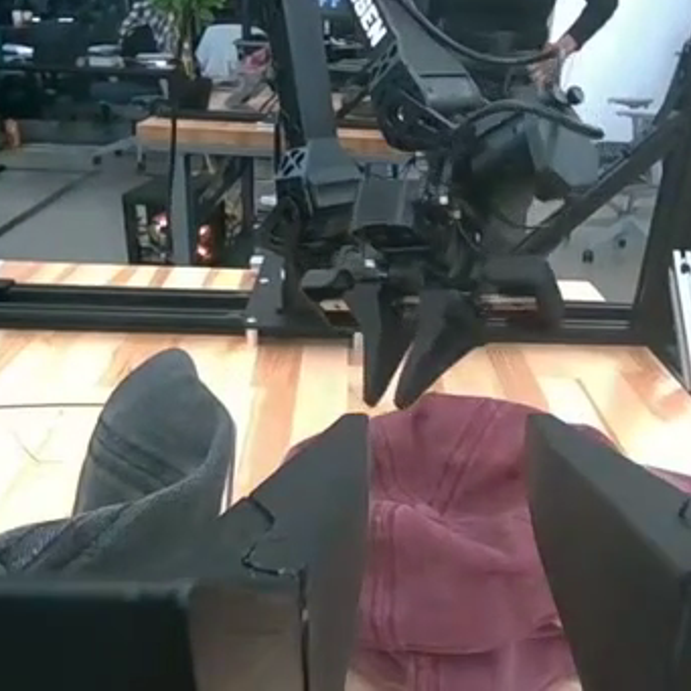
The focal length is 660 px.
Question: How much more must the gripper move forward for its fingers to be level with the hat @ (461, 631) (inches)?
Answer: 5.3 in

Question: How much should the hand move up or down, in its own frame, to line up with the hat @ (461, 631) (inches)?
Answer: down by 6.7 in

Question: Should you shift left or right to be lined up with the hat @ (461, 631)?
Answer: right

